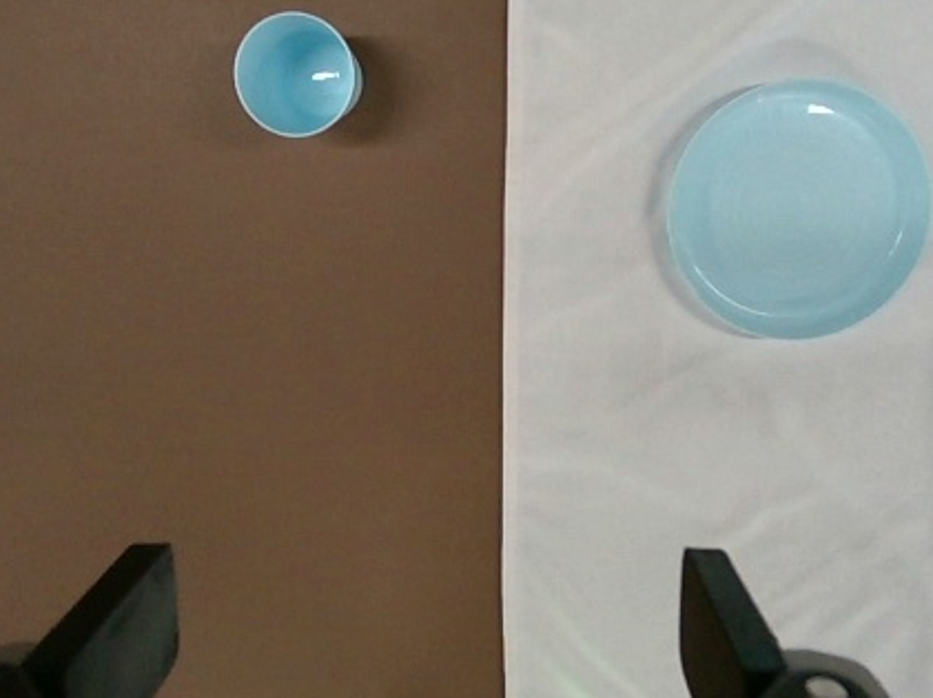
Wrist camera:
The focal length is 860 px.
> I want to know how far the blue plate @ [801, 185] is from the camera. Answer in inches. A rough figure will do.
Approximately 24 inches.
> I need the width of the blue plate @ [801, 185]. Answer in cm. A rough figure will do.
The blue plate @ [801, 185]: about 18 centimeters.
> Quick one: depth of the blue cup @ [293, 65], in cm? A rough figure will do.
Estimated at 59 centimeters.
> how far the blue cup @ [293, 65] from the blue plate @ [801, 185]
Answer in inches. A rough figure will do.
My estimate is 14 inches.
